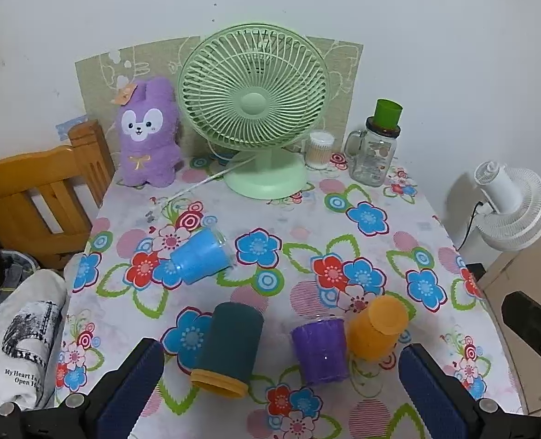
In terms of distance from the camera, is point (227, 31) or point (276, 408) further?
point (227, 31)

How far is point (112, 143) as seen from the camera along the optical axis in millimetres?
578

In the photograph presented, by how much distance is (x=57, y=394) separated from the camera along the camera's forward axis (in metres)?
0.26

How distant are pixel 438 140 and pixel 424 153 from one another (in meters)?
0.06

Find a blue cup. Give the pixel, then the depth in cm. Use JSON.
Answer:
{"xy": [201, 257], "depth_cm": 37.5}

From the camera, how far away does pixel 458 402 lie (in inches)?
2.24

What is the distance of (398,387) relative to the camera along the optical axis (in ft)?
0.97

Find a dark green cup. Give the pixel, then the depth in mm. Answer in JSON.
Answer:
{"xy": [231, 349], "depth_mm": 287}

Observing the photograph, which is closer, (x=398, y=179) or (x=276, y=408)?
(x=276, y=408)

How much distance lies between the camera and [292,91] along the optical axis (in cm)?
35.5

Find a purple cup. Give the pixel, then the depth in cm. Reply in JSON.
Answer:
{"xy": [321, 351], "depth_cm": 28.2}

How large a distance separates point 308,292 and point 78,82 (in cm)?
63.1

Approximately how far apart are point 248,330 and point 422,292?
0.29m

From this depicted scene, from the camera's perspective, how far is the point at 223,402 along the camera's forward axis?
28.4cm

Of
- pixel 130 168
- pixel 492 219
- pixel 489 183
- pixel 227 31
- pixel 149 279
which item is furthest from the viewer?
pixel 492 219

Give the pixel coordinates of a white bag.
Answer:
(19, 344)

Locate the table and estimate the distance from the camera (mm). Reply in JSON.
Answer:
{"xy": [424, 225], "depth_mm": 519}

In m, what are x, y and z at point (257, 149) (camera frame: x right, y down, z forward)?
(-0.022, -0.118, 0.465)

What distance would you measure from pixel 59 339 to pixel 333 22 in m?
0.87

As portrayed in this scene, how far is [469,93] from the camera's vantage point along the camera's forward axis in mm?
574

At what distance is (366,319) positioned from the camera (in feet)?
0.97

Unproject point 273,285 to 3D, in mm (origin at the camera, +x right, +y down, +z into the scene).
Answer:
(5, 96, 407)

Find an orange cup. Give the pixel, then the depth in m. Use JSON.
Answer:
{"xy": [376, 328], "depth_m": 0.280}
